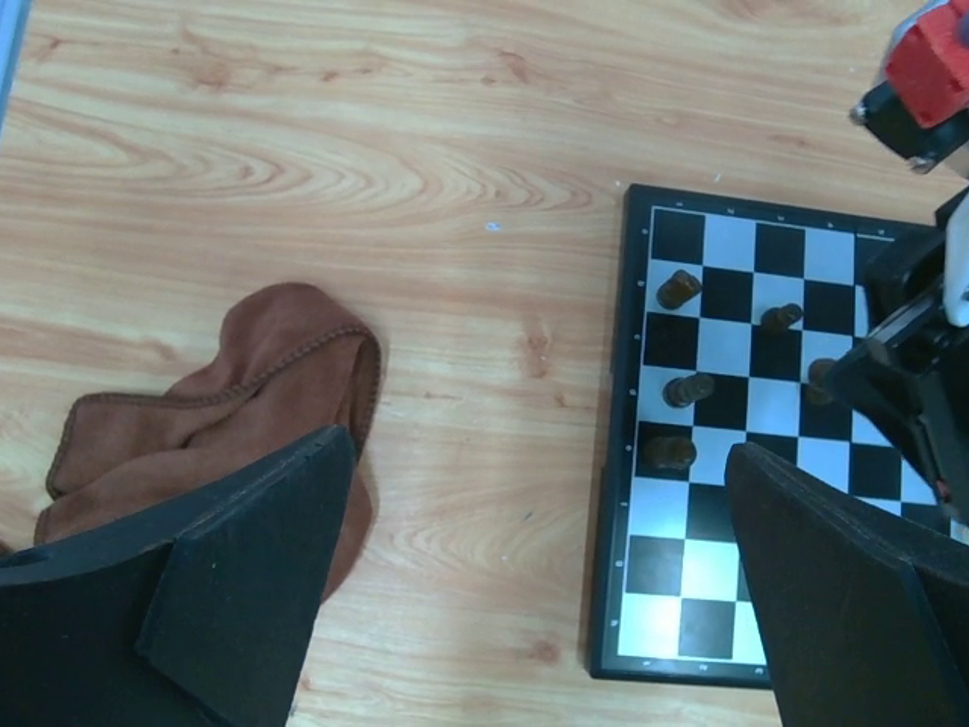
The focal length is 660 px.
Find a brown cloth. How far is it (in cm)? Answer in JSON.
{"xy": [289, 379], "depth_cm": 32.7}
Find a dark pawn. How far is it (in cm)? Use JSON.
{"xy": [686, 390], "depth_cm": 34.1}
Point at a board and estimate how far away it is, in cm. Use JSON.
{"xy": [771, 256], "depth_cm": 39.0}
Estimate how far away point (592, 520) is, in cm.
37.6
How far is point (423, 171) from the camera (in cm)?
39.3
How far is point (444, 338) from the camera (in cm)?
38.1
